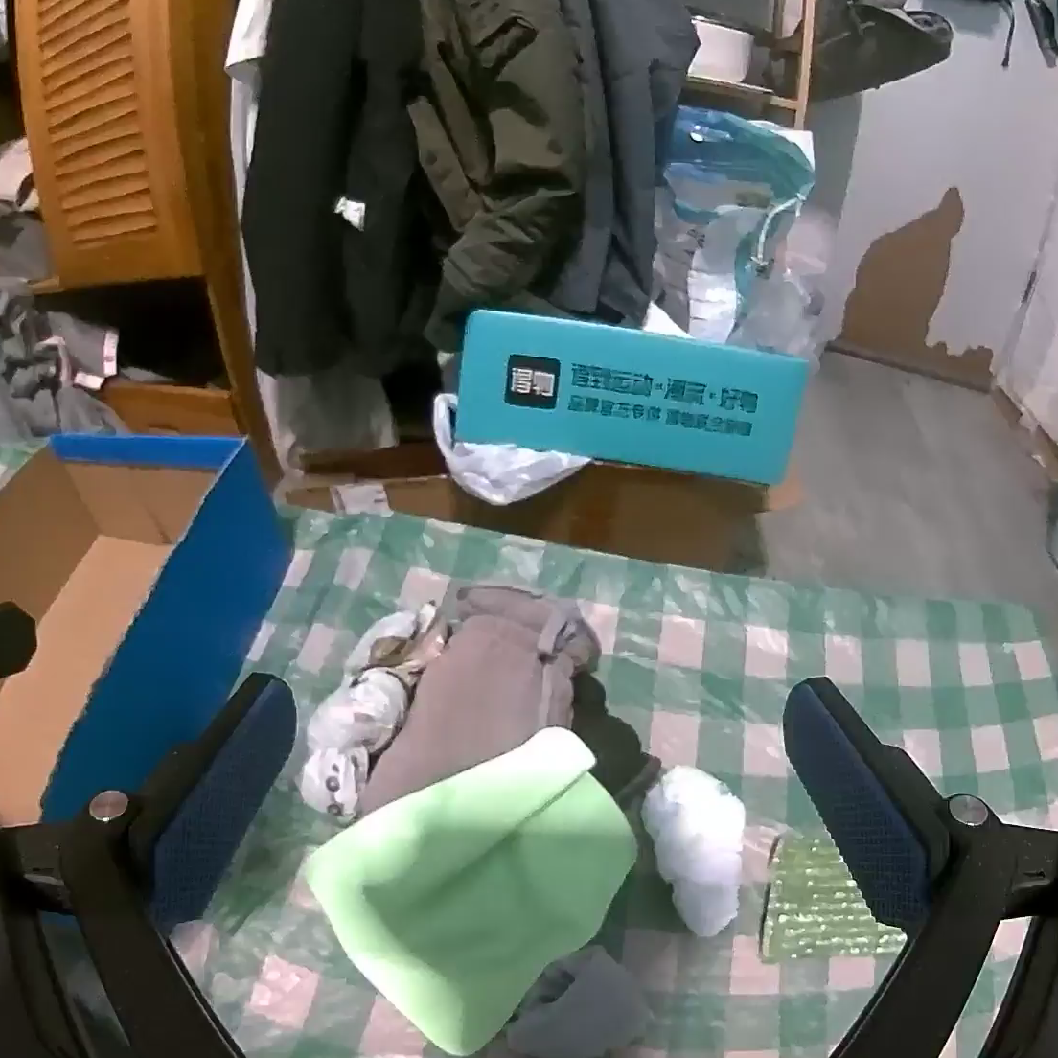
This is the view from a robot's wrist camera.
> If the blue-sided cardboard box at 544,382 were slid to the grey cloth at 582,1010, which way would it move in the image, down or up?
Down.
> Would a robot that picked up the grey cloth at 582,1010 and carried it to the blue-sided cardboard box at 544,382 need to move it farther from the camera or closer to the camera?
Farther.
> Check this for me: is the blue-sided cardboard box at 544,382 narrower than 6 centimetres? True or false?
False.
